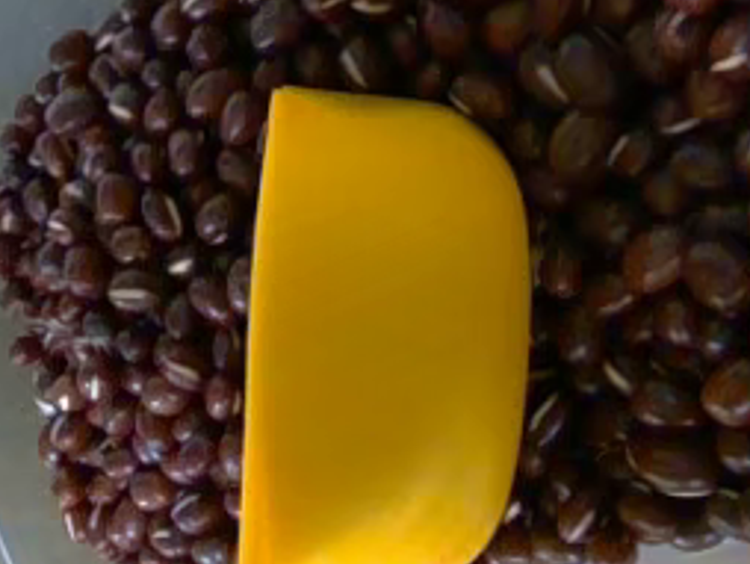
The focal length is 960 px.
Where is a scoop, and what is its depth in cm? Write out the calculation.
Pixel: (388, 287)
Opposite edges: (247, 395), (521, 413)
Size in pixels = sqrt((521 - 247)^2 + (413 - 395)^2) = 275 px
Actual size: about 2.9 cm
Distance = focal length * actual size / size in pixels = 960 * 2.9 / 275 = 10.1 cm
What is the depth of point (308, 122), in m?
0.10
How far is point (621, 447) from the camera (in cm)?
10.3
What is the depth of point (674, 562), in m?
0.10
